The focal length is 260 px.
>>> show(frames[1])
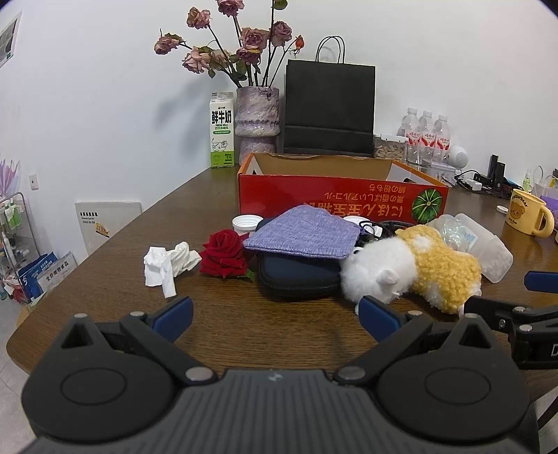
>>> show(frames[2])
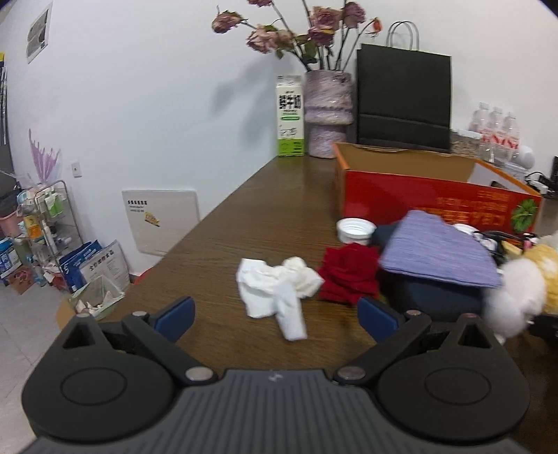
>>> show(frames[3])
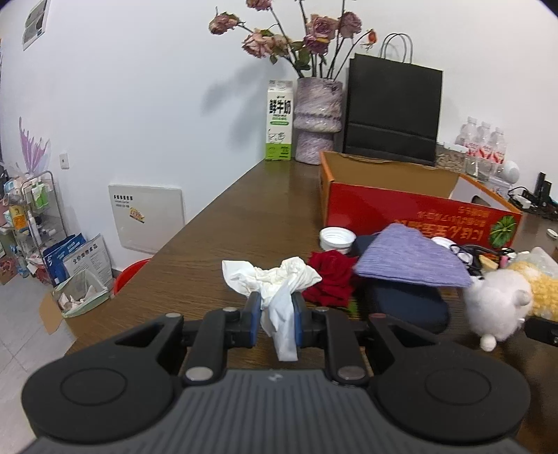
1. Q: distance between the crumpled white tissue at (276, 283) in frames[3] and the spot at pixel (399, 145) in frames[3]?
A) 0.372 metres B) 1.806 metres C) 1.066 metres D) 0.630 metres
D)
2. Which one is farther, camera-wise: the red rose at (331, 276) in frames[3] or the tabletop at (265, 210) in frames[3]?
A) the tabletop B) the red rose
A)
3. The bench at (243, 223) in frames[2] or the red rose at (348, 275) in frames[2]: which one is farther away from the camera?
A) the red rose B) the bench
B)
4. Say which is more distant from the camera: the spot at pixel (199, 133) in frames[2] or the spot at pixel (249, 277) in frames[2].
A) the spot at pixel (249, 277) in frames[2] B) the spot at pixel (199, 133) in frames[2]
B)
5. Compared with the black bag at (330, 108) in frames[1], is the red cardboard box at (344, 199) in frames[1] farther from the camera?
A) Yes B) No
B)
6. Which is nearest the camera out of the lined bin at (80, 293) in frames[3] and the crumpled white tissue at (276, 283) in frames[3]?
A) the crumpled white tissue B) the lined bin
A)
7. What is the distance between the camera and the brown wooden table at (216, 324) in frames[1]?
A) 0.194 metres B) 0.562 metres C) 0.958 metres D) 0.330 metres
A)
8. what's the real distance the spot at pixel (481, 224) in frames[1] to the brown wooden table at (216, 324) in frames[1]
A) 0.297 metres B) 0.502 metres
B)
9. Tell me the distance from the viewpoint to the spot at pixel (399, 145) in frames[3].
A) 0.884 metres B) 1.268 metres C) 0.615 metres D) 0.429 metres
C)
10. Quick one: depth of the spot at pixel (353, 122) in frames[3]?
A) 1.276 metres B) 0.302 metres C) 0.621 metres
C)
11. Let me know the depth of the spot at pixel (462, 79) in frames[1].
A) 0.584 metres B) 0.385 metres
A)
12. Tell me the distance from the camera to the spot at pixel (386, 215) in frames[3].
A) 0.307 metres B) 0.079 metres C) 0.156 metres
A)
